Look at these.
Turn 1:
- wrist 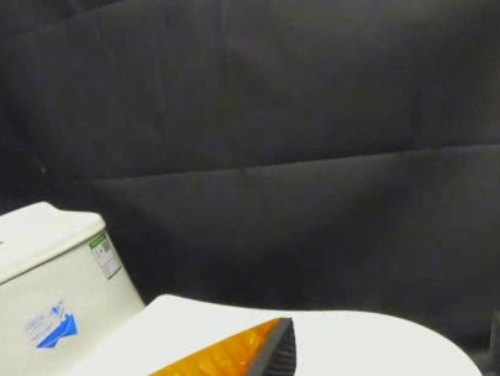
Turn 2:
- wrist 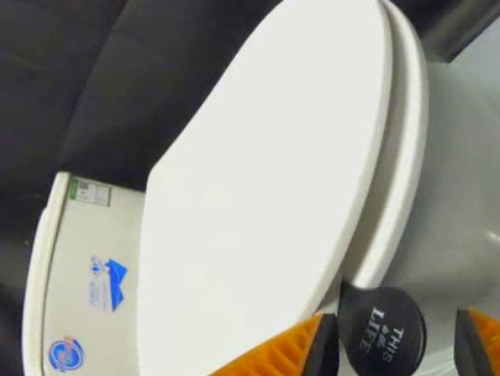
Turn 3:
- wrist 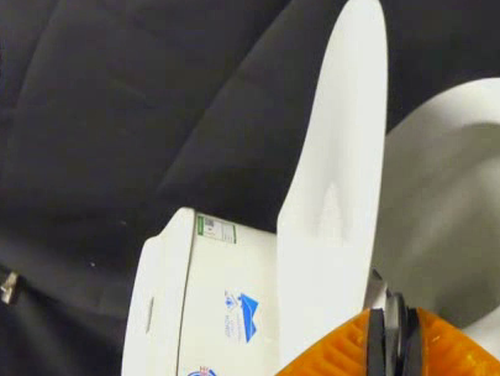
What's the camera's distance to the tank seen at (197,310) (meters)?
The scene depth at the tank seen at (197,310) is 0.512 m.
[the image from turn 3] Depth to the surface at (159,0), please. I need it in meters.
The surface at (159,0) has a depth from the camera of 0.630 m.
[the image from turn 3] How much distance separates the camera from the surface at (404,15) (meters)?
The surface at (404,15) lies at roughly 0.666 m from the camera.
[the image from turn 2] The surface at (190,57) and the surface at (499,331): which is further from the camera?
Of the surface at (190,57) and the surface at (499,331), the one farther from the camera is the surface at (190,57).
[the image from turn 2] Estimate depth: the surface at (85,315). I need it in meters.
The range from the camera to the surface at (85,315) is 0.466 m.
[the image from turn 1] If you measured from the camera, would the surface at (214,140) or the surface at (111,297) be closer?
Checking the surface at (214,140) against the surface at (111,297), the one with less depth is the surface at (111,297).
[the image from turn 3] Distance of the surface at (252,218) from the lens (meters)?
The distance between the camera and the surface at (252,218) comes out to 1.022 m.
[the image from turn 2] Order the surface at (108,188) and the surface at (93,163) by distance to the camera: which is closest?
For the surface at (108,188) versus the surface at (93,163), closer to the camera is the surface at (108,188).
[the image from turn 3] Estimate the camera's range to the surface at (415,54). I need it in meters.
The surface at (415,54) is at a depth of 0.732 m.
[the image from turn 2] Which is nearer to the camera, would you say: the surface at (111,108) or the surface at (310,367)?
Between the surface at (111,108) and the surface at (310,367), the one that comes first in depth is the surface at (310,367).
